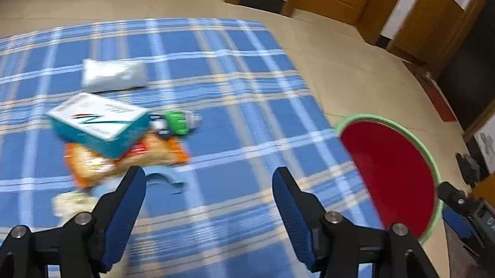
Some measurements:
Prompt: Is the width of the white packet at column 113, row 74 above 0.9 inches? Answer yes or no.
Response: yes

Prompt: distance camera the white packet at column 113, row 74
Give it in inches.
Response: 9.4 inches

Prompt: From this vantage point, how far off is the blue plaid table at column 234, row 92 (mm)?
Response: 282 millimeters

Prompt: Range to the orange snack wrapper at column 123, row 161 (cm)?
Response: 18.2 centimeters

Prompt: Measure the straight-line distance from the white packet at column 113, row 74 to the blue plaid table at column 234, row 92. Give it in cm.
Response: 13.9 centimeters

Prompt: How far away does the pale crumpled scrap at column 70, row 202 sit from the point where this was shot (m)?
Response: 0.131 meters

